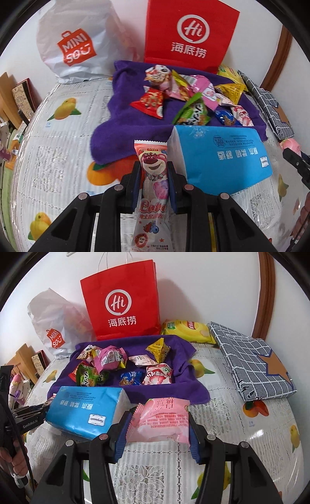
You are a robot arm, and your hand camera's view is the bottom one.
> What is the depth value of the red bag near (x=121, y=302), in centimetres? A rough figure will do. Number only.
27
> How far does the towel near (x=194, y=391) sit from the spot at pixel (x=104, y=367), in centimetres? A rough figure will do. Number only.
19
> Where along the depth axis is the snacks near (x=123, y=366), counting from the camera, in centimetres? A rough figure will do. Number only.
27
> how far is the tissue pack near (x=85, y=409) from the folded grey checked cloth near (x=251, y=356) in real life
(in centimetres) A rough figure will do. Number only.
45
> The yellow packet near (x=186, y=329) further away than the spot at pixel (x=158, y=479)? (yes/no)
yes
